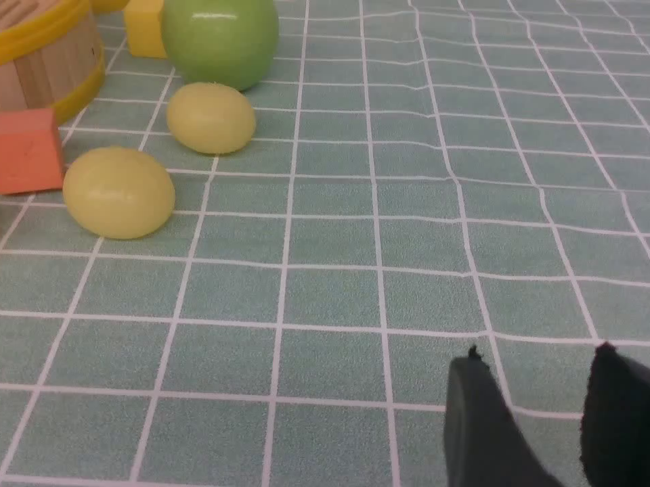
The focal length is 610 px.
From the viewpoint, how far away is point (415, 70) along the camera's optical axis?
1.606ft

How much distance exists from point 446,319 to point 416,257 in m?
0.04

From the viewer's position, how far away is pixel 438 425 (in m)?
0.24

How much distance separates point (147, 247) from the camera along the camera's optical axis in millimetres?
323

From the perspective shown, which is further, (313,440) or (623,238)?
(623,238)

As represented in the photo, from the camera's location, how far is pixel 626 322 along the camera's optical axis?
288mm

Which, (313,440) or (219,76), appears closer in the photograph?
(313,440)

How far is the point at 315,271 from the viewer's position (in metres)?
0.30

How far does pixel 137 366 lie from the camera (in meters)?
0.26

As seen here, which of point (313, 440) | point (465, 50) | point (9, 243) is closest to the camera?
point (313, 440)

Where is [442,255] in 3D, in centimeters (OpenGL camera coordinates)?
(5.9, -0.6, -31.3)

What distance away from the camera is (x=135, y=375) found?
0.26 meters

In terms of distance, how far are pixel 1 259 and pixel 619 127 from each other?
0.40 meters

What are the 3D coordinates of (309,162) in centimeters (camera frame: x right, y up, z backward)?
(-1.0, 4.9, -37.3)

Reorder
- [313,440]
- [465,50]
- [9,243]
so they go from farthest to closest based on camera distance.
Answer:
[465,50] > [9,243] > [313,440]

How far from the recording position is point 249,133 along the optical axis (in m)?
0.39

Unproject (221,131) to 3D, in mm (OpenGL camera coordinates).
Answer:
(-64, 69, -375)

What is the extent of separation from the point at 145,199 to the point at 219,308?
0.07 meters

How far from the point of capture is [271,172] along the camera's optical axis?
0.37 meters

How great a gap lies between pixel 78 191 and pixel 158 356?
105 mm

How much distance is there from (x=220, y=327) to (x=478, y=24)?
0.42 m

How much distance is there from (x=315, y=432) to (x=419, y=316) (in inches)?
2.98

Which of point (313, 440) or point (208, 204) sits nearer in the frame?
point (313, 440)
